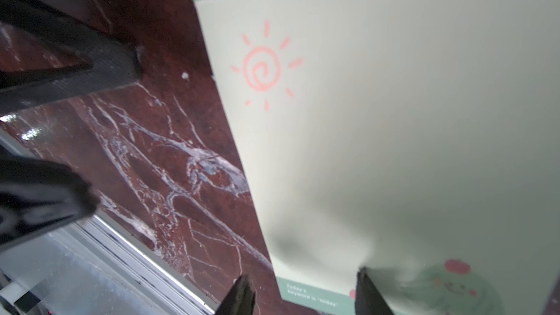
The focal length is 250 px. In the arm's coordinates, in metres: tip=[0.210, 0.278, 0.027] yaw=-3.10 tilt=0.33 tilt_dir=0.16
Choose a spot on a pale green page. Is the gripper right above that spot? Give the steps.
Pale green page: pixel (436, 82)
Spot straight below the gripper: (309, 268)
Error right in the picture ≈ 0.030 m
Error up in the picture ≈ 0.076 m
Picture right, in the arm's axes = (cos(yaw), sin(yaw)) = (cos(-3.10), sin(-3.10)) = (-0.999, -0.042)
Picture up, in the arm's axes = (-sin(yaw), cos(yaw)) = (0.042, -0.999)
Move = error right * picture right + error up * picture up = 0.030 * (-0.999, -0.042) + 0.076 * (0.042, -0.999) = (-0.027, -0.077) m
Goal = tip + move = (0.210, 0.278) + (-0.027, -0.077) = (0.183, 0.201) m
Distance to move = sqrt((-0.027)^2 + (-0.077)^2) = 0.082 m
Lined up (within 0.02 m)? 0.082 >= 0.02, so no
